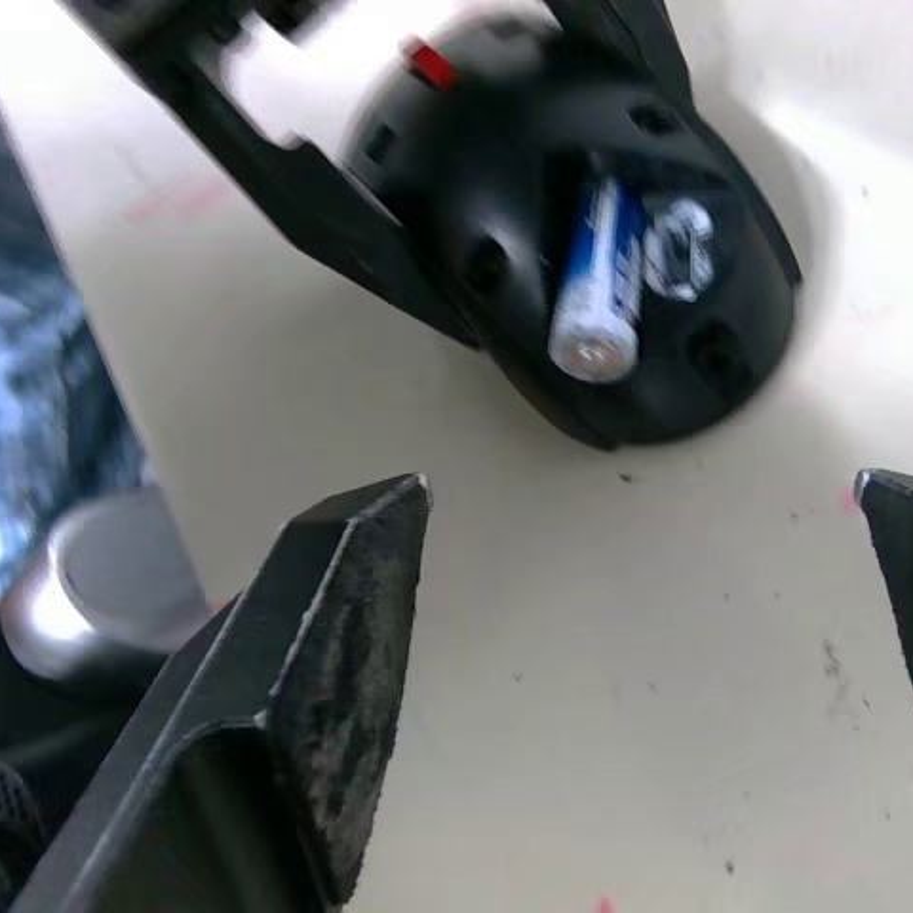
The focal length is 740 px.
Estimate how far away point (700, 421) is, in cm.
13.9
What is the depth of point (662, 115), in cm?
13.8
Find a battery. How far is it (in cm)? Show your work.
Pixel: (596, 286)
Endpoints: (591, 383), (603, 178)
Apparent size = sqrt((603 - 591)^2 + (383 - 178)^2) = 205 px
Actual size: about 3.7 cm
Distance = focal length * actual size / apparent size = 740 * 3.7 / 205 = 13.4 cm
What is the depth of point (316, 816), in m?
0.062
